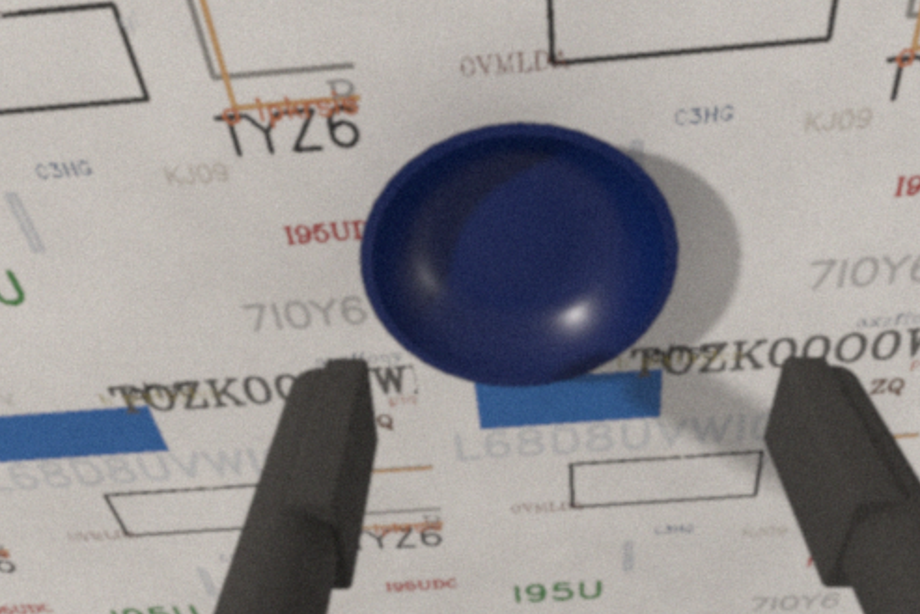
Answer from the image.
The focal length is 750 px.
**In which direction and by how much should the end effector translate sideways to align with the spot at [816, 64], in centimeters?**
Right: 6.0 cm

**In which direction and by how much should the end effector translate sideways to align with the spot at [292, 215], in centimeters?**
Left: 6.8 cm

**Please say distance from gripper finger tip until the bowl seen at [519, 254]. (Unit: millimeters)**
65 mm

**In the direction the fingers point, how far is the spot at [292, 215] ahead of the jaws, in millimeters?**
67 mm

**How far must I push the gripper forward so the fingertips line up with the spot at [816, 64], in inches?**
2.7 in

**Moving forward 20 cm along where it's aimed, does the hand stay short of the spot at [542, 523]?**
No

